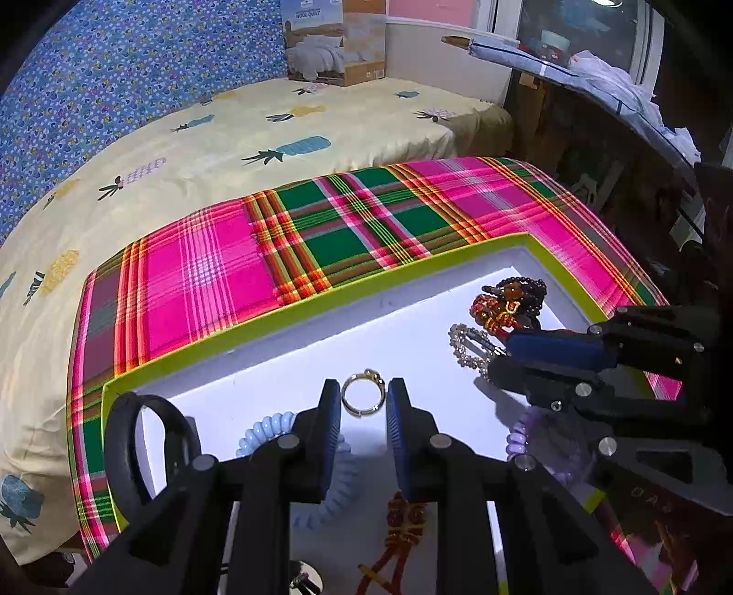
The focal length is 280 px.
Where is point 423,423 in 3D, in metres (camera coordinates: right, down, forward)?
(0.021, 0.037, 0.090)

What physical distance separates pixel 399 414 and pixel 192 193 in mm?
455

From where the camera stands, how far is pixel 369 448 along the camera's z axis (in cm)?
11.9

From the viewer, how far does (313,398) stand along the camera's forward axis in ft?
0.431

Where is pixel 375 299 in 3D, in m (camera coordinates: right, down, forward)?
(0.007, -0.008, 0.147)

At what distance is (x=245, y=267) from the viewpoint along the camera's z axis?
179 millimetres

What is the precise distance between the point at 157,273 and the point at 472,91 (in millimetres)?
1316

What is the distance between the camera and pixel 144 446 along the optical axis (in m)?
0.105

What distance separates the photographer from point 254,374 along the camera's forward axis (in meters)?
0.136

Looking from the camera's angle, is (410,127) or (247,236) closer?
(247,236)

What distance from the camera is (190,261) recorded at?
0.182 meters

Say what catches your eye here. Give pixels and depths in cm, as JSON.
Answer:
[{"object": "green-rimmed box", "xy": [321, 298], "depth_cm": 12.9}]

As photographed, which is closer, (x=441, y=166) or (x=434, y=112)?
(x=441, y=166)

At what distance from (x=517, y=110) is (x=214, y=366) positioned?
127.9 centimetres

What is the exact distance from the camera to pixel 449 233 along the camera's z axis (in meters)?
0.209

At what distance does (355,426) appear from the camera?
0.125 meters

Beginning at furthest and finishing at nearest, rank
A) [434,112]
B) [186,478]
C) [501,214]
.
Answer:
[434,112], [501,214], [186,478]

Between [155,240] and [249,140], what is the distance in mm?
459
